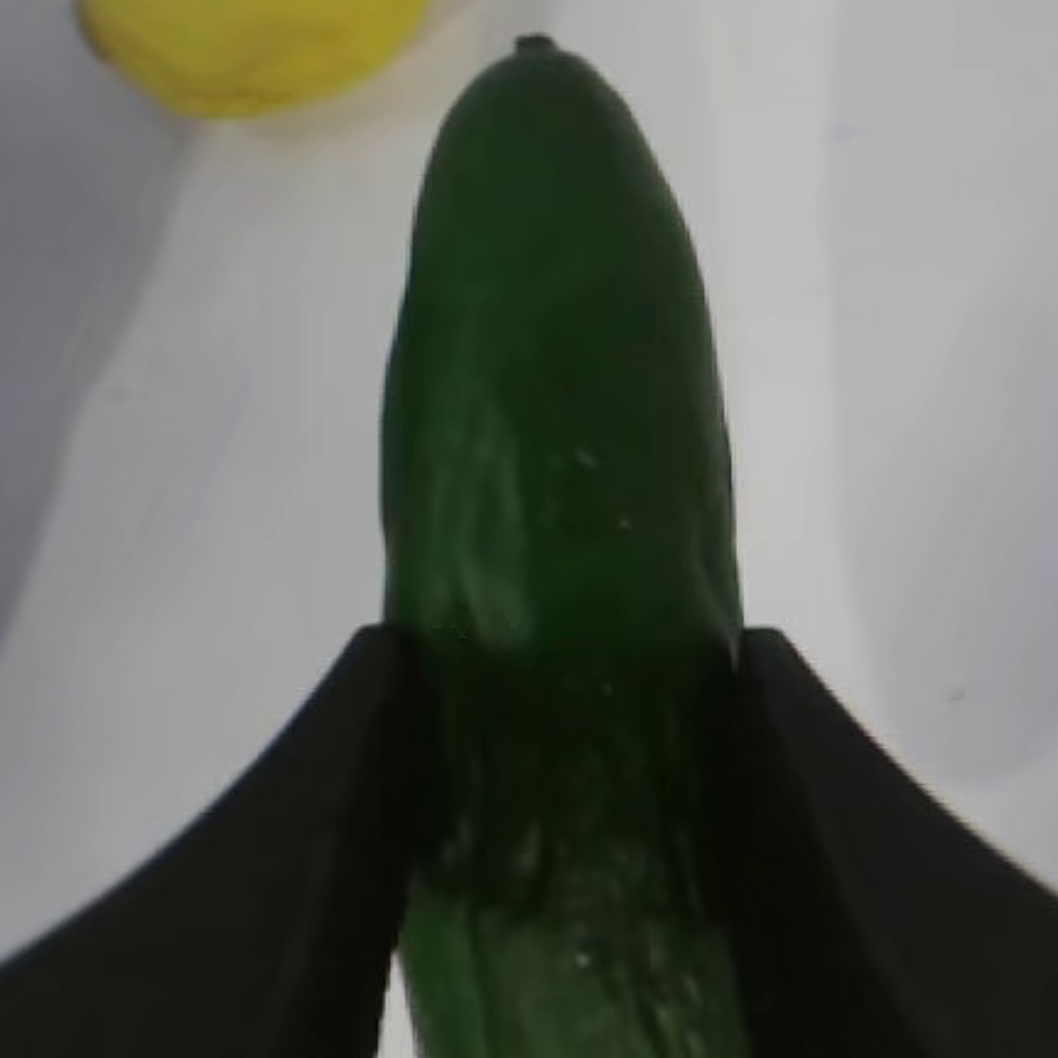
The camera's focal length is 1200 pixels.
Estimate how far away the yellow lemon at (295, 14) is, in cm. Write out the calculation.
Physical span ≈ 7.0 cm
Opposite edges: (79, 14), (420, 14)
Span in pixels = 420 - 79 = 341 px
Distance = focal length · physical span / span in pixels = 1200 · 7.0 / 341 = 24.6 cm
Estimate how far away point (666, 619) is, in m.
0.104
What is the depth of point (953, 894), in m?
0.074
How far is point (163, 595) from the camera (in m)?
0.274
